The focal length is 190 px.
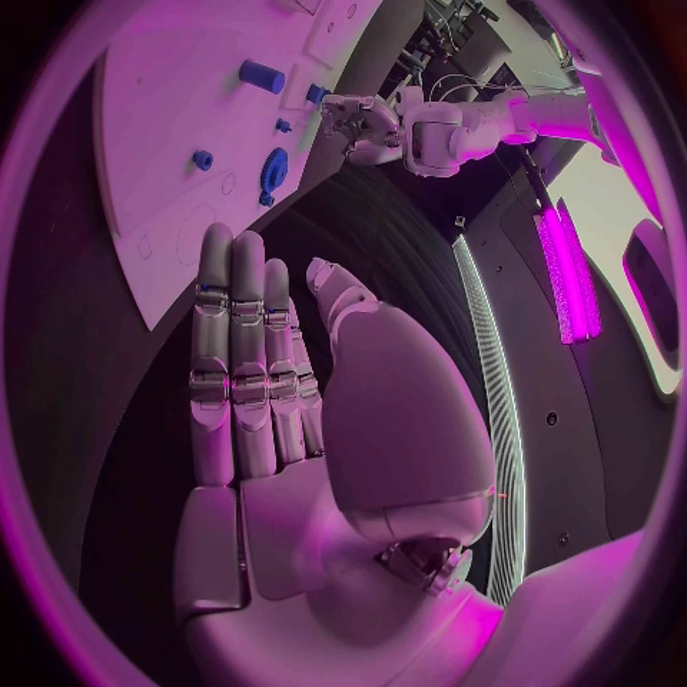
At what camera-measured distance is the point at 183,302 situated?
220 mm

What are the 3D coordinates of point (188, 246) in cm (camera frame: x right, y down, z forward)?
(-16.7, -8.7, 16.7)

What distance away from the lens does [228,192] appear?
0.19m

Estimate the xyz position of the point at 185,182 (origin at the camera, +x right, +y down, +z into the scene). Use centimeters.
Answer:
(-13.1, -11.1, 11.3)

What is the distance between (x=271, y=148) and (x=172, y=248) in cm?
17.5

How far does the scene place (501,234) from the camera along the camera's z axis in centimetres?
200.9

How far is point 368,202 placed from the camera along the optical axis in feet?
4.62

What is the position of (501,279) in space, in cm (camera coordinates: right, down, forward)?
(203.2, -63.5, 183.6)

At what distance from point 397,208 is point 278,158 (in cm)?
195.7

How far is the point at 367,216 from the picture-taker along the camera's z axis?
1.27 meters

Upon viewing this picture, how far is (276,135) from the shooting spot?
203mm

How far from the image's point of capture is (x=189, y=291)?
0.22 meters

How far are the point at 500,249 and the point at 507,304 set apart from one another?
82.9 centimetres

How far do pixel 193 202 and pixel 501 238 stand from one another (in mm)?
3277

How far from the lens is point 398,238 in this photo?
4.750ft

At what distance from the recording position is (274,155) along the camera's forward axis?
219 millimetres
